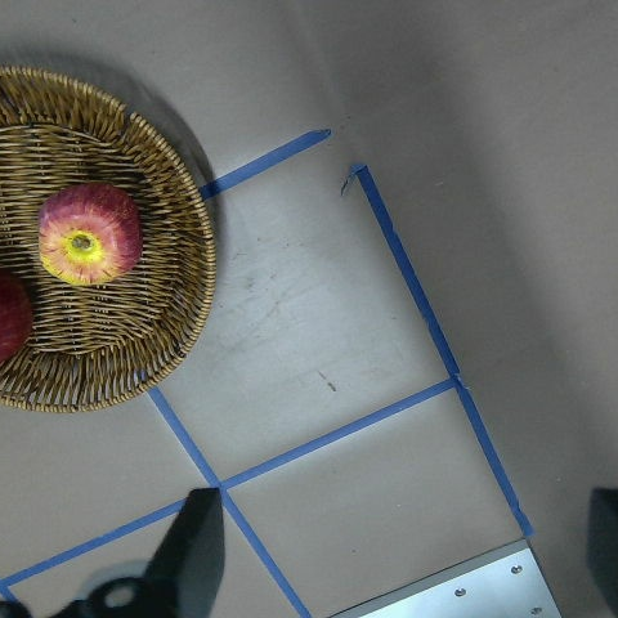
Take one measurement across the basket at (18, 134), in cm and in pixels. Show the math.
True size ~ 24.6 cm
Edges: (71, 79), (71, 411)
Apparent size = 411 - 79 = 332 px
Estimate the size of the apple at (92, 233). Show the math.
True size ~ 6.3 cm
Edges: (39, 241), (139, 227)
Apparent size = sqrt((139 - 39)**2 + (241 - 227)**2) = 101 px
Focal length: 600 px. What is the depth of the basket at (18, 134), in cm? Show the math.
Distance from the camera = focal length * true size / apparent size = 600 * 24.6 / 332 = 44.5 cm
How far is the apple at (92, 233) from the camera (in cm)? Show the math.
Distance from the camera = focal length * true size / apparent size = 600 * 6.3 / 101 = 37.4 cm
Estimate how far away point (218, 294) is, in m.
0.487
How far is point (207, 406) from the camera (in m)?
0.522
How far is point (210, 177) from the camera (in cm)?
45.4
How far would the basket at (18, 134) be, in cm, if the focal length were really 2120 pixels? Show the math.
Distance from the camera = focal length * true size / apparent size = 2120 * 24.6 / 332 = 157.1 cm
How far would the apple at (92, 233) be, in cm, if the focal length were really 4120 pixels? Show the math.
Distance from the camera = focal length * true size / apparent size = 4120 * 6.3 / 101 = 257.0 cm
